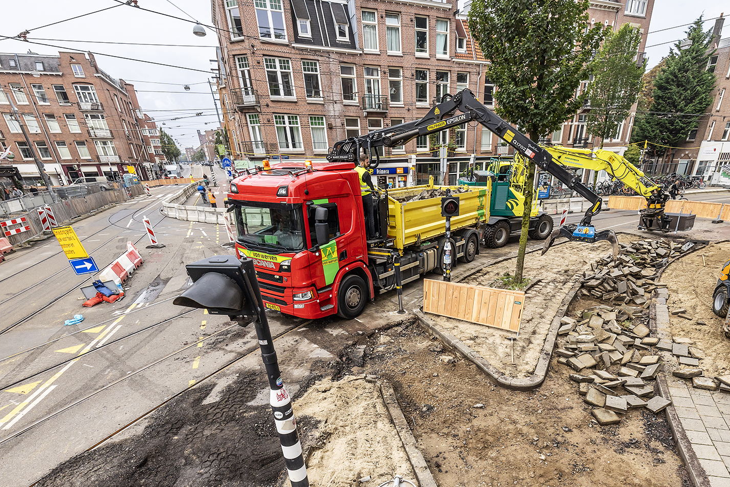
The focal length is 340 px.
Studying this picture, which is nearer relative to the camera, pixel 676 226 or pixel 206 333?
pixel 206 333

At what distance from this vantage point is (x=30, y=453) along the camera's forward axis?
546cm

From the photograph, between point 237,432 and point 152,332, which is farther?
point 152,332

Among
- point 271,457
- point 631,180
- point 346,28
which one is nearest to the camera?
point 271,457

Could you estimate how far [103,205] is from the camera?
103 feet

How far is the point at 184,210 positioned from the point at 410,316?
2197cm

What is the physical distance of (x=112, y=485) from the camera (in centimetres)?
468

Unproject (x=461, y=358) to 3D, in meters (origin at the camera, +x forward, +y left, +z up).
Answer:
(6.36, -1.95, -2.29)

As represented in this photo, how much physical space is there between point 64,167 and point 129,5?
148 feet

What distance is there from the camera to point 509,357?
6.11 meters

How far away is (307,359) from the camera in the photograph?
696 cm

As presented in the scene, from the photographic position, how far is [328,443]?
15.5ft

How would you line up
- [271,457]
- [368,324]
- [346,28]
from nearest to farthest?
1. [271,457]
2. [368,324]
3. [346,28]

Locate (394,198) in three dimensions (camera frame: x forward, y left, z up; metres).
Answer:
(10.75, -1.05, 1.30)

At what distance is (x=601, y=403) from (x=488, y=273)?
244 inches

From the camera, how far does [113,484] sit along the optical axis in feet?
15.4

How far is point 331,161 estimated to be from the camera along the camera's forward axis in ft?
33.0

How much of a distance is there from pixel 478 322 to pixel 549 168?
4.36m

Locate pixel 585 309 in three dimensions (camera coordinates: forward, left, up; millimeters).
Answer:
(7789, -5586, -1689)

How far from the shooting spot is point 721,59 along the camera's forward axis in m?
31.5

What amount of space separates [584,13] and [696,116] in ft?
99.0

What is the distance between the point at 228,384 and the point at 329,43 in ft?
79.3

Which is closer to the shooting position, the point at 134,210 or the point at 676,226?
the point at 676,226
